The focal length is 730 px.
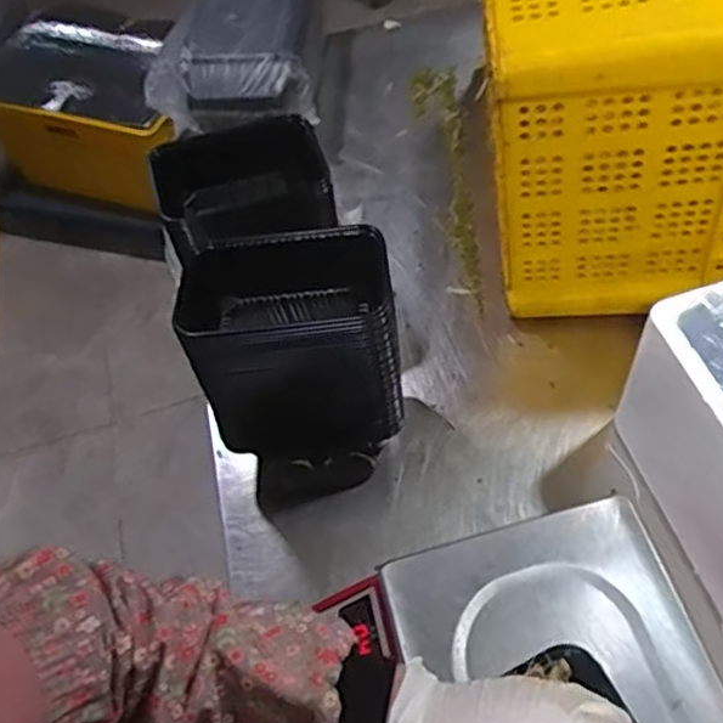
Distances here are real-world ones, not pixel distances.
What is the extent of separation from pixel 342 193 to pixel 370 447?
39.5 centimetres

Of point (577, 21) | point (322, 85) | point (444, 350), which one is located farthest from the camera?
point (322, 85)

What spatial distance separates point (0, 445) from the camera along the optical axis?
5.873 ft

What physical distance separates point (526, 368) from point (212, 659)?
522mm

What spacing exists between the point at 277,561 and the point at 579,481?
0.309 m

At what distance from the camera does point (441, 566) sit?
607 millimetres

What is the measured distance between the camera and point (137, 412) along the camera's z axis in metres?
1.779

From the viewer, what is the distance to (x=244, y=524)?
75.2 centimetres

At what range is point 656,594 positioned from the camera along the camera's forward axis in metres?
0.570

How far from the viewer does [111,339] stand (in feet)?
6.236

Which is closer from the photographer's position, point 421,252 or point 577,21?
point 577,21

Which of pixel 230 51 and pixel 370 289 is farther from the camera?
pixel 230 51

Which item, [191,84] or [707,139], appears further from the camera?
[191,84]

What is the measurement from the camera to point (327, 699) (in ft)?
1.307

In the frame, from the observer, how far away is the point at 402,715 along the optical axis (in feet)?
1.319

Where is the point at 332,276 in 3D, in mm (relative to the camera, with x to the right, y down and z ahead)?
(-28, -82, 696)

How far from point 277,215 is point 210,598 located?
437 mm

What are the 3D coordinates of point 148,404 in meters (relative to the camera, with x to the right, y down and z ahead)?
(-0.503, 0.098, 1.777)

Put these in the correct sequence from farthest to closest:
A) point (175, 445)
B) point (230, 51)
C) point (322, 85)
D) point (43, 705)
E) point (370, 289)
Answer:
1. point (175, 445)
2. point (322, 85)
3. point (230, 51)
4. point (370, 289)
5. point (43, 705)

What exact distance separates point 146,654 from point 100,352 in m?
1.594

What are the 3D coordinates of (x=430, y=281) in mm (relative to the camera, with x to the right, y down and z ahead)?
(88, -101, 910)

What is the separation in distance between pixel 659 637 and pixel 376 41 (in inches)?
40.06

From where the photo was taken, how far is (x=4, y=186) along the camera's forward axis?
6.458 feet
